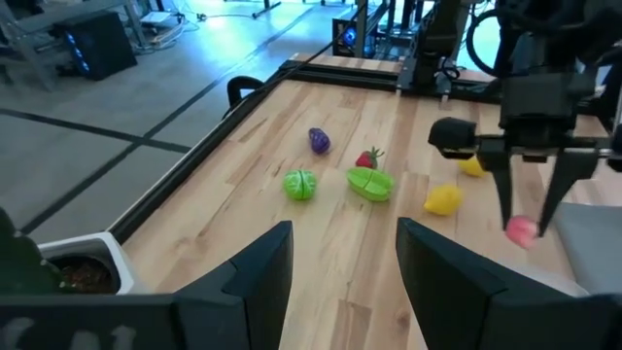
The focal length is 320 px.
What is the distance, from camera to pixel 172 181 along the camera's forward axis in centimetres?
52.9

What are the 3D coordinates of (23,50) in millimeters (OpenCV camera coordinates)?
(-2461, -1085, 2643)

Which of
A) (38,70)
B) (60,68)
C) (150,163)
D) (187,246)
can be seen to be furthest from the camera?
(60,68)

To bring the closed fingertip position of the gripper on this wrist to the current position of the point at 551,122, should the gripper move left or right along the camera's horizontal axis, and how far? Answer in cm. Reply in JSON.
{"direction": "right", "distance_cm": 19.6}

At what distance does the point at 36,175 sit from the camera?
1.915 meters

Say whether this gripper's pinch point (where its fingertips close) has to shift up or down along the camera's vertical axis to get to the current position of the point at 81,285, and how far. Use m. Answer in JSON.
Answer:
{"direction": "down", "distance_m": 0.072}

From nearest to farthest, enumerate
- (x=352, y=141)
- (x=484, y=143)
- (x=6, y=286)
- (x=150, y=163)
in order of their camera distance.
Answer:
(x=6, y=286), (x=484, y=143), (x=352, y=141), (x=150, y=163)

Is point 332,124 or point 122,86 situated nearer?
point 332,124

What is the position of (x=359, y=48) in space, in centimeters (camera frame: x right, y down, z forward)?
(32.4, -94.4, 227.9)

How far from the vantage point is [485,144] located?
0.987ft

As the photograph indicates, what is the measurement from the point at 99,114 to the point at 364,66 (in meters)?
2.442

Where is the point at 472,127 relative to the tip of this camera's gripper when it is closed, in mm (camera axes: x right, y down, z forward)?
(149, -70, 205)

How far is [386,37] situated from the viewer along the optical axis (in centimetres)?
319.9

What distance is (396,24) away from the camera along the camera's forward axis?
336.5 cm

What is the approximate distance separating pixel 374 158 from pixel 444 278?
1.577ft

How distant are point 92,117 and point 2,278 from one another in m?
2.763

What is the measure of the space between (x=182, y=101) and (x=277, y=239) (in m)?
2.779

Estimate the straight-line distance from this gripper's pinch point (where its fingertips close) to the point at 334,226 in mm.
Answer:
356

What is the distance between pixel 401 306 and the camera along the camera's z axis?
366mm

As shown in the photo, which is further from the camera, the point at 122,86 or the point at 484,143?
the point at 122,86

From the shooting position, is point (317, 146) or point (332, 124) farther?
point (332, 124)

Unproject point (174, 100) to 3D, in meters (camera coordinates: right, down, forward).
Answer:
(-1.149, -0.637, 2.573)

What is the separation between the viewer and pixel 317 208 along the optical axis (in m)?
0.489

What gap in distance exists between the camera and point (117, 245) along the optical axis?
0.908ft

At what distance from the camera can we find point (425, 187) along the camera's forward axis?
20.36 inches

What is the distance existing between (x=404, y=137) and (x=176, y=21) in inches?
171.13

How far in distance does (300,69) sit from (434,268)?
2.777ft
